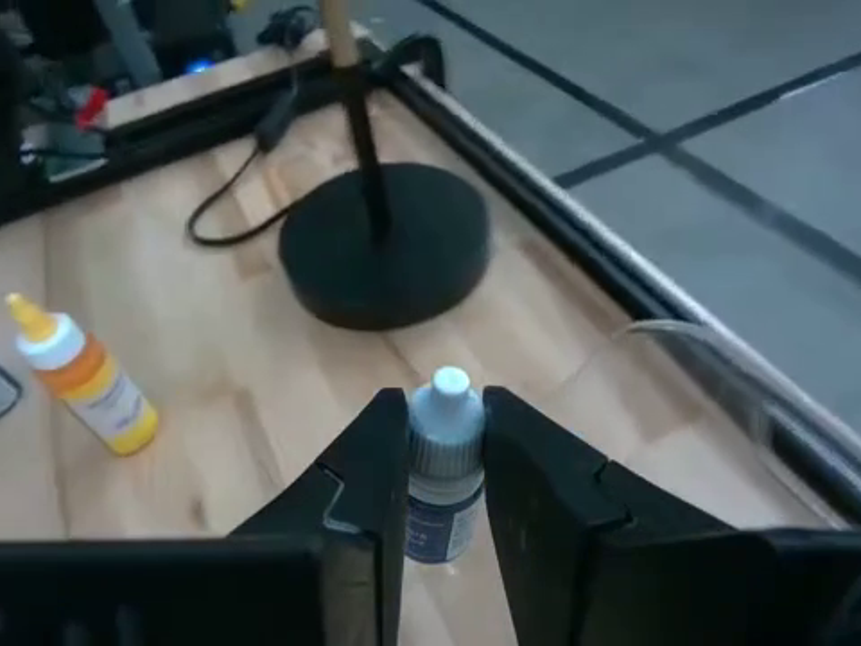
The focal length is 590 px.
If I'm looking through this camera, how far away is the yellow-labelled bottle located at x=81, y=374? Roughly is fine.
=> About 30 centimeters from the camera.
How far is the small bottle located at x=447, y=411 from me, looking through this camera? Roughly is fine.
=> 10 centimeters or so.
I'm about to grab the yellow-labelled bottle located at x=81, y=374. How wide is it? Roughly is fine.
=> Maybe 3 centimeters.
